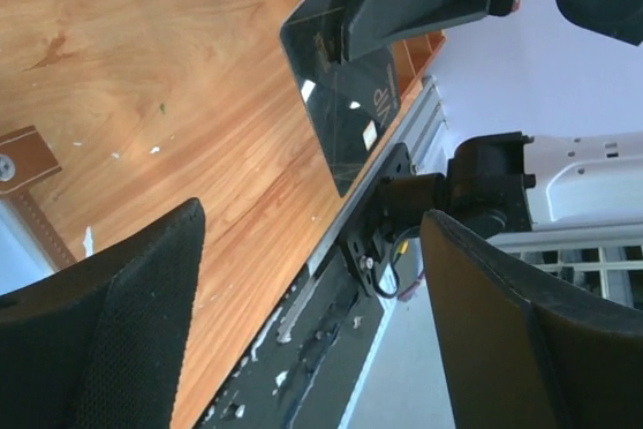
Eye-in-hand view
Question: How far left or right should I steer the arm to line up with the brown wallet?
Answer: 10.9 centimeters left

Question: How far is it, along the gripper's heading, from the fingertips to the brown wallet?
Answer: 2.9 centimeters

